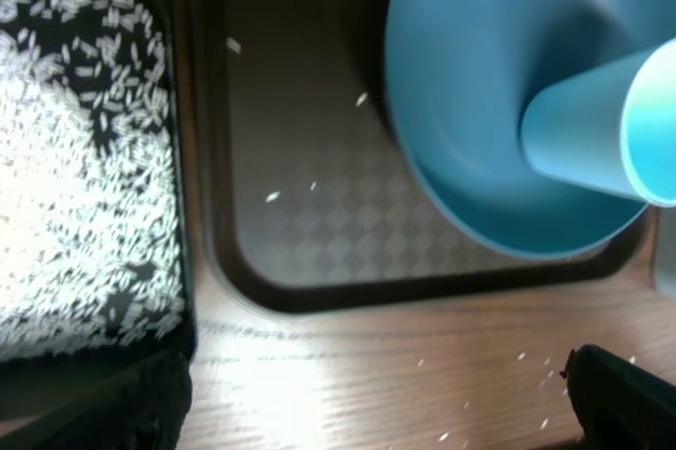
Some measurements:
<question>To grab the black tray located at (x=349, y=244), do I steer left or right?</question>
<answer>Left.</answer>
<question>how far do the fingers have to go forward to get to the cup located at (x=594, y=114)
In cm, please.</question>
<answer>12.6 cm.</answer>
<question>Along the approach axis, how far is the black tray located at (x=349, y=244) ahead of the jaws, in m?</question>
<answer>0.136 m.</answer>
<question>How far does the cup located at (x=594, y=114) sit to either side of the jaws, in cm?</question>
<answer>Right: 10.4 cm.</answer>
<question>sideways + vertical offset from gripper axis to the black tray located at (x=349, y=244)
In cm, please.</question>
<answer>Left: 1.5 cm, down: 4.1 cm.</answer>
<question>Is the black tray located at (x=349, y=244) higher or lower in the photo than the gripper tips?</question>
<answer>Higher.</answer>
